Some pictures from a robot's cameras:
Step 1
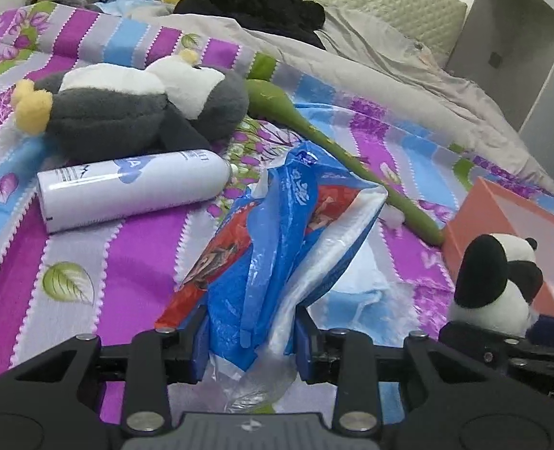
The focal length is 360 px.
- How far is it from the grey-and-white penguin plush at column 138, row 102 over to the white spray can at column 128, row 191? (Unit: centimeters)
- ~11.3 centimetres
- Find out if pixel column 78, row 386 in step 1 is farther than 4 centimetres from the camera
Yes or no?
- Yes
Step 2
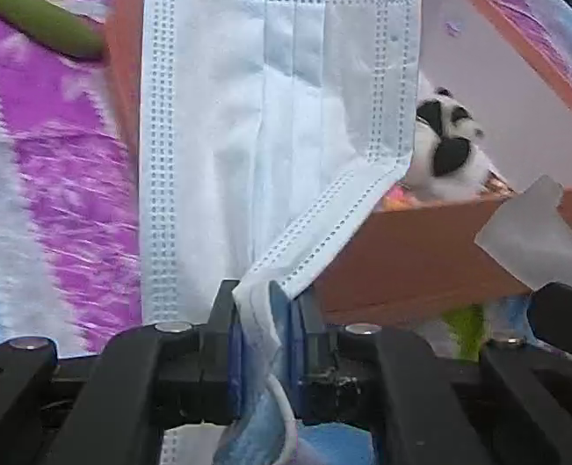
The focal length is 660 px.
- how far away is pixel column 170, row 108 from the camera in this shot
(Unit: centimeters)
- ~17.8 centimetres
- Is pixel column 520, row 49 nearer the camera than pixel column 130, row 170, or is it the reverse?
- Pixel column 130, row 170
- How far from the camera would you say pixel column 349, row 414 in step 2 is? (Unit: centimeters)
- ~10.3 centimetres
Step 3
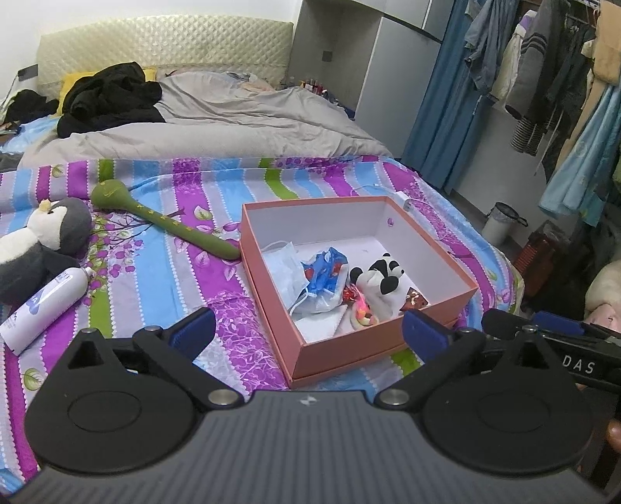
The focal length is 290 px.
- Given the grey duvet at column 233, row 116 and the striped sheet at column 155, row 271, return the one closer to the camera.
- The striped sheet
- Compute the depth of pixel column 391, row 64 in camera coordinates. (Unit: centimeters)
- ~182.7 centimetres
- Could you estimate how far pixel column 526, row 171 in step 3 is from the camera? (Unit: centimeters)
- ~177.0 centimetres
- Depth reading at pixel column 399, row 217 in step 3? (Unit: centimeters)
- ~62.6 centimetres
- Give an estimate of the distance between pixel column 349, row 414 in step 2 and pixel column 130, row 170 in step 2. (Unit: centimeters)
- ~36.9 centimetres
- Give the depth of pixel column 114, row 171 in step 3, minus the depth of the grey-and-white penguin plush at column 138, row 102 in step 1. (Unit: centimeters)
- 27.2 centimetres
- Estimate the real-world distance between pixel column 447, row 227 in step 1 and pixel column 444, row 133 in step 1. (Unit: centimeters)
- ~37.0 centimetres
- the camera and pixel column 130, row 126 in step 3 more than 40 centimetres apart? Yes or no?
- Yes
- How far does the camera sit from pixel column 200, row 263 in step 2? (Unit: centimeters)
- ~16.8 centimetres
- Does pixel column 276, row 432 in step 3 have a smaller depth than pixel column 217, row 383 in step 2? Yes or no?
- Yes
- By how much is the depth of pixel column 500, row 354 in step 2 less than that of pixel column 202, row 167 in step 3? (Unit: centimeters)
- 66.0 centimetres
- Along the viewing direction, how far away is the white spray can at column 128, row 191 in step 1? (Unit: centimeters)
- ~32.5 centimetres
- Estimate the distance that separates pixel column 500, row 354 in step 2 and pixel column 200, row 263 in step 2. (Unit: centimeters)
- ~9.1 centimetres
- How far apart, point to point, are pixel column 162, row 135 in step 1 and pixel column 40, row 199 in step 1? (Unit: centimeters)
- ~18.1 centimetres
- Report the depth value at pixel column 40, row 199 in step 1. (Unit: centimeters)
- ~27.6 centimetres
